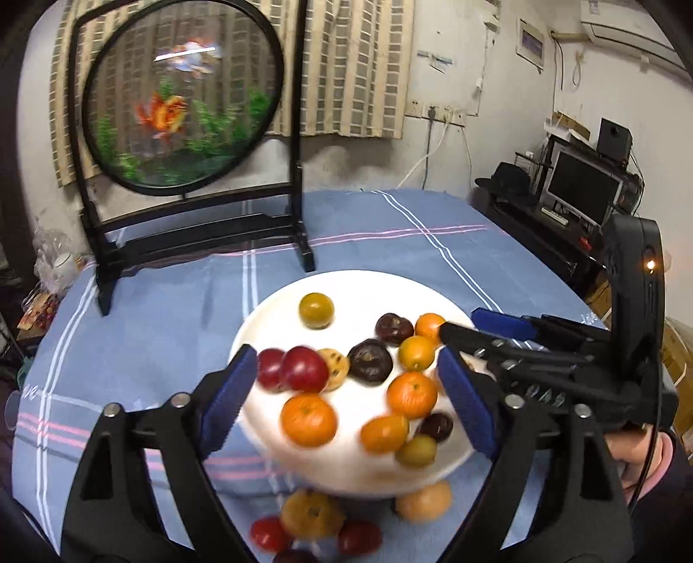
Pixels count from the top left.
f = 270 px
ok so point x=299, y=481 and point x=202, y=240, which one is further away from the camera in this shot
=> Of the two, point x=299, y=481 and point x=202, y=240, the farther is point x=202, y=240.
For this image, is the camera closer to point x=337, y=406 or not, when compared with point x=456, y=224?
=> yes
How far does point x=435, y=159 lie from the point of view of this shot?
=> From the lens, point x=435, y=159 is about 111.0 centimeters away.
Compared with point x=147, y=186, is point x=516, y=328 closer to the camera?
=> yes
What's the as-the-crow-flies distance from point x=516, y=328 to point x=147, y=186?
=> The vector from point x=516, y=328 to point x=147, y=186 has a length of 45.9 centimeters.
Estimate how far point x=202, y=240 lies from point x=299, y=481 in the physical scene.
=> The vector from point x=299, y=481 to point x=202, y=240 has a length of 35.1 centimeters.
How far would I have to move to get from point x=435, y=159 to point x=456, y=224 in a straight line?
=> The direct distance between point x=435, y=159 and point x=456, y=224 works out to 77.1 centimeters.
